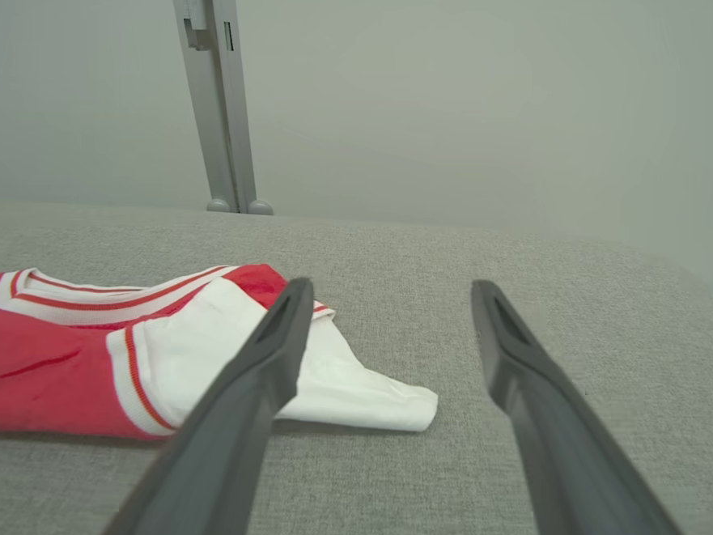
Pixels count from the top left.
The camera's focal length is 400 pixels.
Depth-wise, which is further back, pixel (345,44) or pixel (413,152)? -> pixel (413,152)
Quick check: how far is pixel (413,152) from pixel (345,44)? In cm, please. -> 18.4
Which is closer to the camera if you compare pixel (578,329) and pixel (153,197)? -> pixel (578,329)
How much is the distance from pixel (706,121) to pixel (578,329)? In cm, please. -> 58.1
